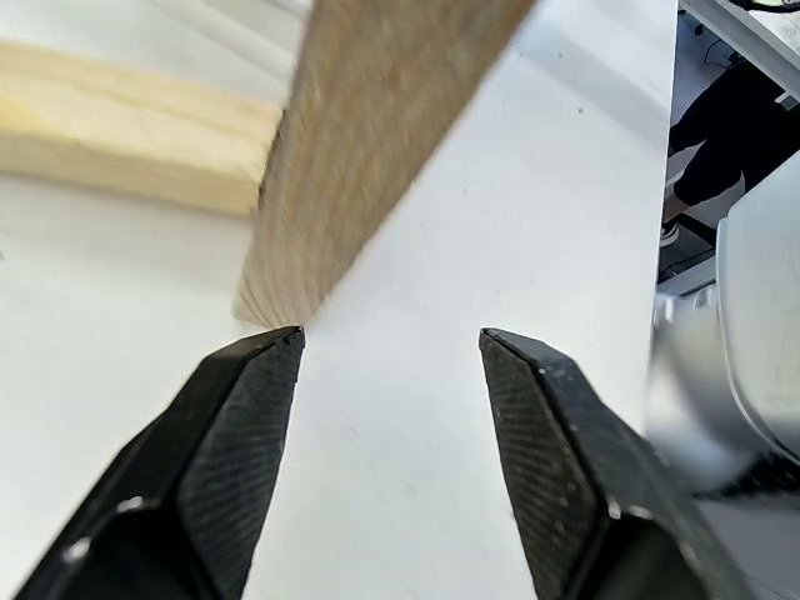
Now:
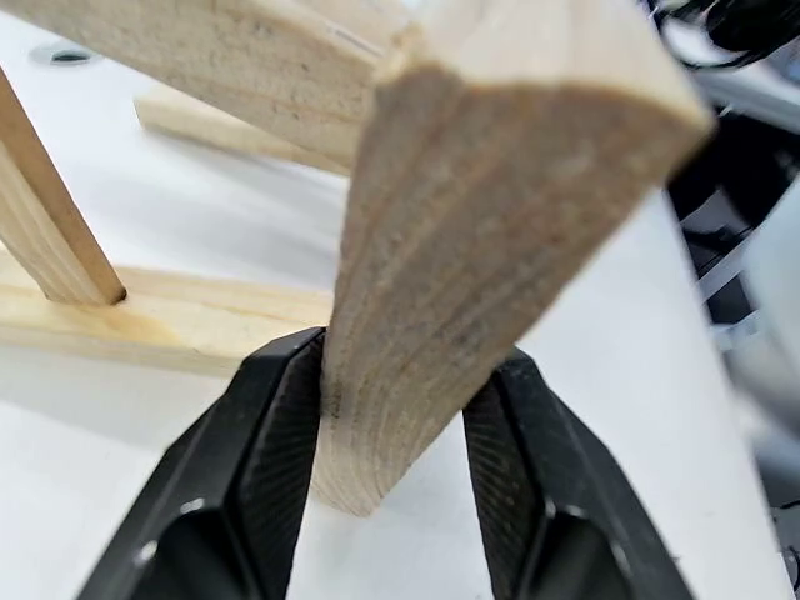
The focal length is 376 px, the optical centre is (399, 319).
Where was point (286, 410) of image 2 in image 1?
on the gripper
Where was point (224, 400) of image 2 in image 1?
on the gripper
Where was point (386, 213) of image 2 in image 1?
moved
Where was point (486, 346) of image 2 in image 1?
moved
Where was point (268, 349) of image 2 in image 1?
on the gripper
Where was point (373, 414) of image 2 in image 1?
moved
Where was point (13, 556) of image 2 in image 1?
out of view
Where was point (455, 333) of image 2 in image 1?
moved
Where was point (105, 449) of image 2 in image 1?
out of view
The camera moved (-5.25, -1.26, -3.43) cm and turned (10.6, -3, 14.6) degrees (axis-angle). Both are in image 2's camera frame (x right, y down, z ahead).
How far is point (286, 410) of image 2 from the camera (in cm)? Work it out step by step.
Same point in image 1: it moves with the camera, so can't triangulate
Estimated depth ≈ 6.5 cm
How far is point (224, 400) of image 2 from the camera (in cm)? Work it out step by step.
Same point in image 1: it moves with the camera, so can't triangulate
Estimated depth ≈ 6.3 cm
